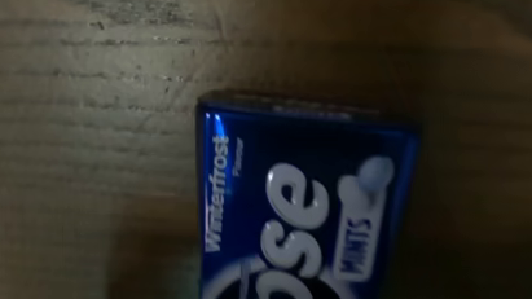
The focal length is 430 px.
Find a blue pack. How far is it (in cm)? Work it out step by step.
Pixel: (306, 165)
Edges: (202, 252), (387, 258)
Size in pixels = sqrt((387 - 202)**2 + (258 - 252)**2) = 185 px
True size ~ 3.1 cm
Depth = focal length * true size / size in pixels = 430 * 3.1 / 185 = 7.2 cm
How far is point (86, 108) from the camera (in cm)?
9.0
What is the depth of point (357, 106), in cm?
8.9
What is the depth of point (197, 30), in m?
0.086
